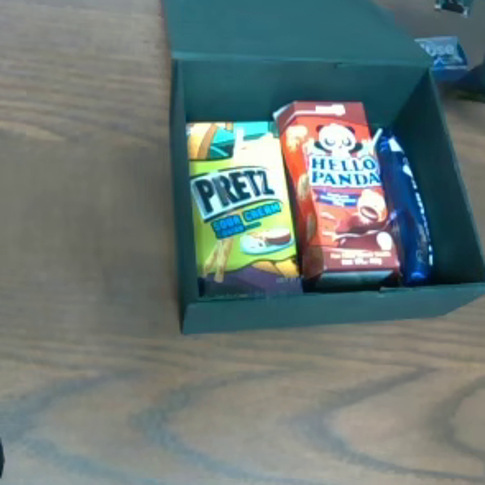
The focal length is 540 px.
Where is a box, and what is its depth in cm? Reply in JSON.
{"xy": [281, 36], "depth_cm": 41.3}
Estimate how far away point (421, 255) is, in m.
0.40
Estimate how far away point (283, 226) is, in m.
0.39
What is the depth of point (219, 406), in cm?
36.8
